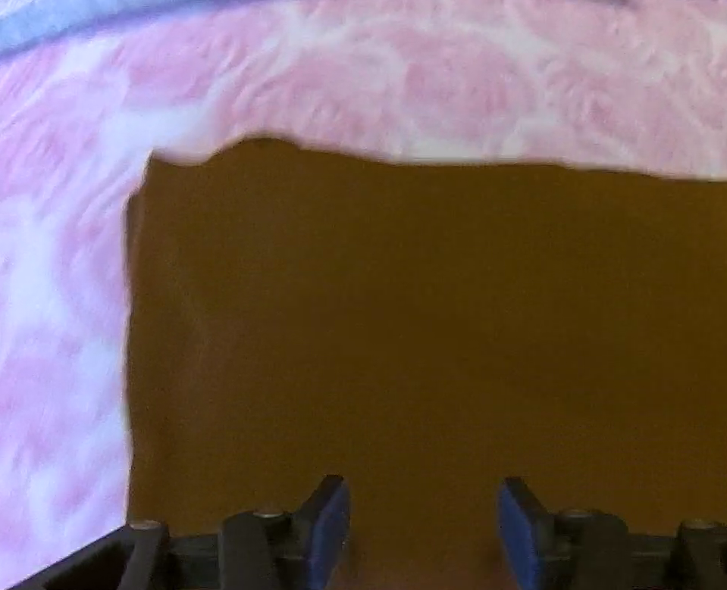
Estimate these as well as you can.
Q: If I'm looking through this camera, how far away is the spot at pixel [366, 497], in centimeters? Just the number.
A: 22.9
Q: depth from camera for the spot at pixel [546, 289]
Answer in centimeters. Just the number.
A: 29.1
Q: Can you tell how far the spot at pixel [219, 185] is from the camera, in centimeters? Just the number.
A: 32.1
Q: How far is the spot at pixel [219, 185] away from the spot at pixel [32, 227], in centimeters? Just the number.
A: 12.9
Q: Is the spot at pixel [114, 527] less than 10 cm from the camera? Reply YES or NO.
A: NO
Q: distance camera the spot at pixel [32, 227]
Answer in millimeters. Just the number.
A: 315
